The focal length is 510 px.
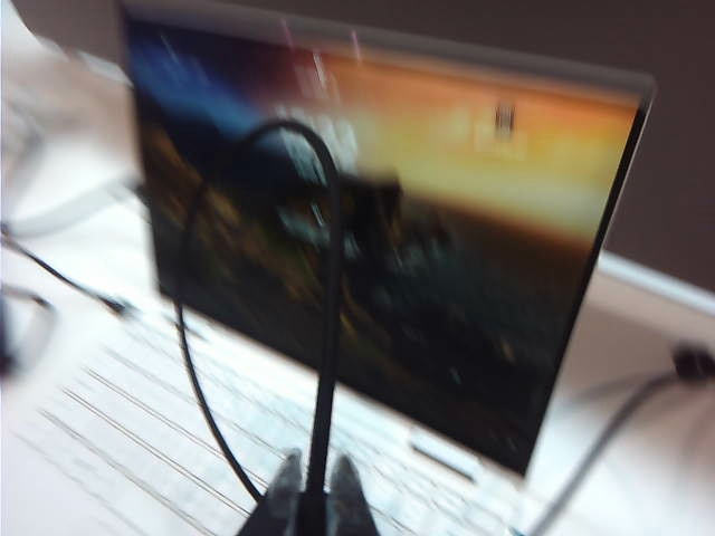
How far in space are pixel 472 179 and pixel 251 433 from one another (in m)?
0.204

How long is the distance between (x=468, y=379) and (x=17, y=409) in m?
0.313

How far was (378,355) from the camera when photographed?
0.303 meters

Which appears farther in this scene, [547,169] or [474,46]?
[474,46]

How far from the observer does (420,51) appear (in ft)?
0.726

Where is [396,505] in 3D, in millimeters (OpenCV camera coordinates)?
(17, 130, 278)

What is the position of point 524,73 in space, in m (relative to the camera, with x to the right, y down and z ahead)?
(0.063, -0.076, 0.202)

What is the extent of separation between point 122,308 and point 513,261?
0.312 m

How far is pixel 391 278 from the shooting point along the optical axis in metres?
0.276

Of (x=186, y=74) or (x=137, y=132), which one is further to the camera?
(x=137, y=132)

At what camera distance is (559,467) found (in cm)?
28.9

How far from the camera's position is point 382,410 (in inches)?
12.43

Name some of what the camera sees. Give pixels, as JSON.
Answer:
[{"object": "thin black cable", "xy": [333, 280]}]

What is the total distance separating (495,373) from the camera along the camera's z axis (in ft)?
0.867

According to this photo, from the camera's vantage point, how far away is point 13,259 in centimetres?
46.0

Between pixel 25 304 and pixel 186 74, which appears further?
pixel 25 304

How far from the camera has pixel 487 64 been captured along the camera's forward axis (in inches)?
8.23

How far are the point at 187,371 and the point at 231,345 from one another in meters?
0.034
